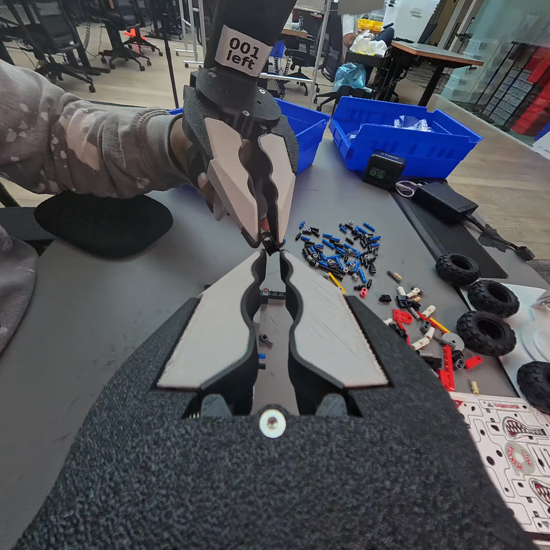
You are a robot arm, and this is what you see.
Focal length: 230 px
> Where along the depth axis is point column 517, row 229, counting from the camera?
About 1777 mm from the camera.
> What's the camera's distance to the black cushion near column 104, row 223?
Roughly 326 mm.
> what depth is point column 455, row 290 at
About 344 mm.
